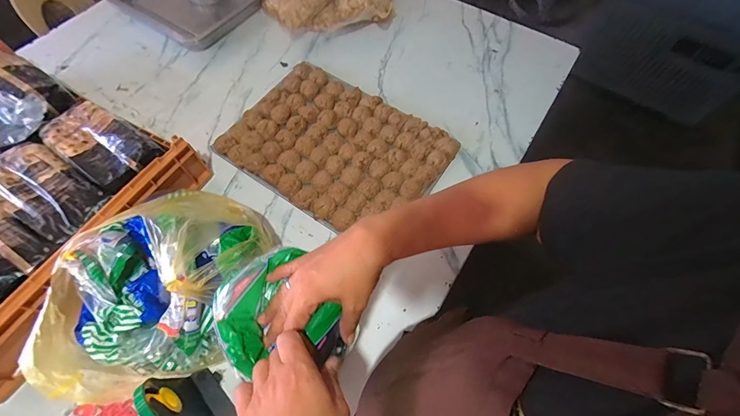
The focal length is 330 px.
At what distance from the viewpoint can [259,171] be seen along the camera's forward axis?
67.7 centimetres

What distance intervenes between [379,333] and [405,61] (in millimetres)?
666

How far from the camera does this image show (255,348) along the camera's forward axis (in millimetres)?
333

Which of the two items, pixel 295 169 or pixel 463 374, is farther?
pixel 295 169

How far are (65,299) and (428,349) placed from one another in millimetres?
507

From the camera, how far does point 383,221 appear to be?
32.6 centimetres

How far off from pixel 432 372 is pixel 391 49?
0.808 m

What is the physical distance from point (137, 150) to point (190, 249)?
228mm

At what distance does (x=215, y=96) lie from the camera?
0.795 meters

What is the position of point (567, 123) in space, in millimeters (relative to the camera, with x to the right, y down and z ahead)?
(453, -193, 757)

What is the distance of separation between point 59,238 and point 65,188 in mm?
84

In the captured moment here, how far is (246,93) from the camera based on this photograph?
2.623 ft

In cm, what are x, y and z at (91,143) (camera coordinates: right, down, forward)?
(-50.5, -11.8, 59.9)

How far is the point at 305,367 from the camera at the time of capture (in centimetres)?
27.2

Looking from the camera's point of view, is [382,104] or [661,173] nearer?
[661,173]

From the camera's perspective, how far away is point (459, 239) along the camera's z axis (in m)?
0.336

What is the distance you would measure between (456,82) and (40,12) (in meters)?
1.189

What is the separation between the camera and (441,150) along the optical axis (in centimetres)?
69.1

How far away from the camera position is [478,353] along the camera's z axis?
24.3 cm

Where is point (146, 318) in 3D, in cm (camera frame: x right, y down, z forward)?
(-30.4, 15.0, 44.8)

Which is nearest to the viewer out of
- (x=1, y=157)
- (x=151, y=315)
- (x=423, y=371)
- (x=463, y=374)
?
(x=463, y=374)

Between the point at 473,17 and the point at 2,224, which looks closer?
the point at 2,224

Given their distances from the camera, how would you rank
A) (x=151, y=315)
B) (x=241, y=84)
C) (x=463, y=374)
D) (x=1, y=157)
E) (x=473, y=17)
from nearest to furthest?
(x=463, y=374) → (x=151, y=315) → (x=1, y=157) → (x=241, y=84) → (x=473, y=17)
